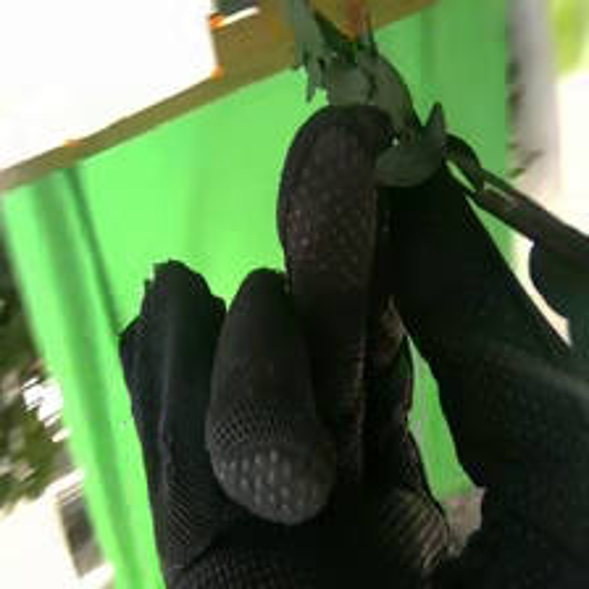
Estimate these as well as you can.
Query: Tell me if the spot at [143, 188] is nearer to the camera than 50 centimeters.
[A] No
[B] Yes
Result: [A]
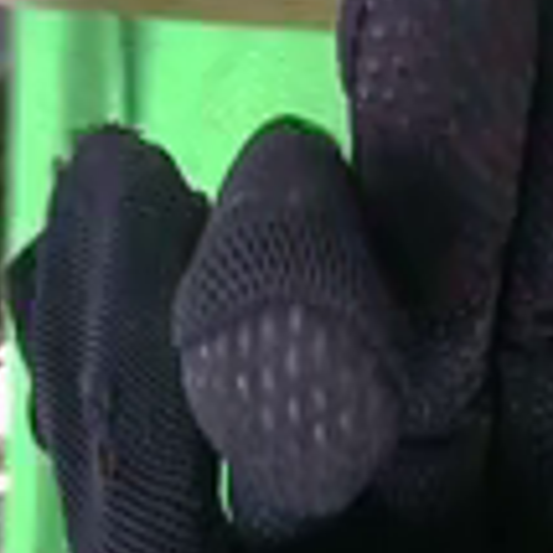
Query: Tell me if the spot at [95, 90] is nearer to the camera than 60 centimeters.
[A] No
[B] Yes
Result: [A]
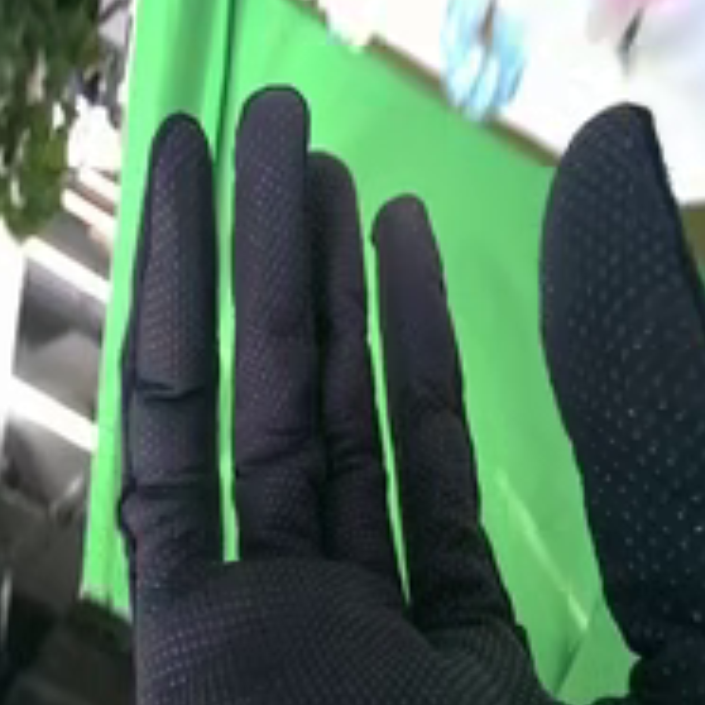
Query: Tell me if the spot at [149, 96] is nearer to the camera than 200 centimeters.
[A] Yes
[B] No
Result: [A]
